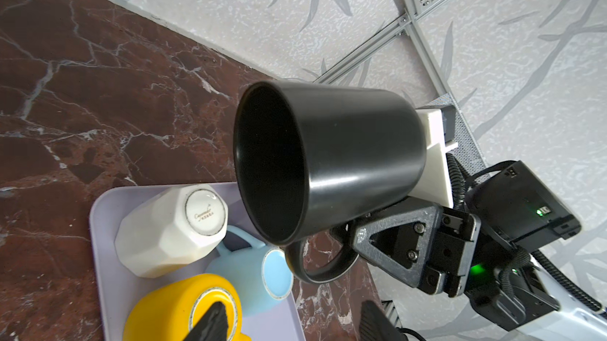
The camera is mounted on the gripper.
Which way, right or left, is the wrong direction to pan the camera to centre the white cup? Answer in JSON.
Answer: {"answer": "right"}
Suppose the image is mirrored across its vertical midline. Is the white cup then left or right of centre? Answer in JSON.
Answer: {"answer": "right"}
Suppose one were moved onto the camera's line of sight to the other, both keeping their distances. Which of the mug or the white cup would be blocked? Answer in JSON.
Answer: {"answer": "the white cup"}
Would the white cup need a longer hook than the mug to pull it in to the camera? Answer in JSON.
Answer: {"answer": "yes"}
